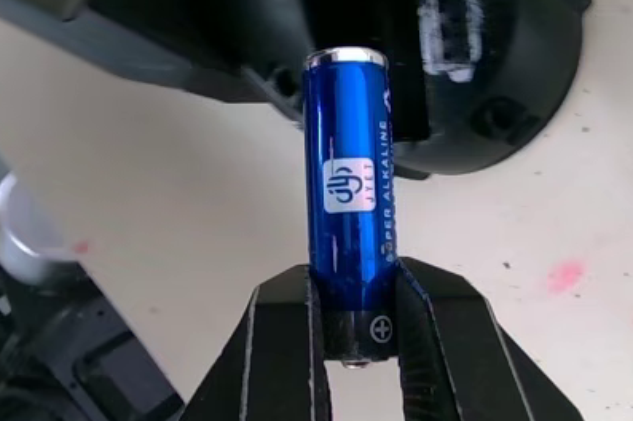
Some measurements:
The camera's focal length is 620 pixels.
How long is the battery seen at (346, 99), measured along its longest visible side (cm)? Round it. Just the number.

5

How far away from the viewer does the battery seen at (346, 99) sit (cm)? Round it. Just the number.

10

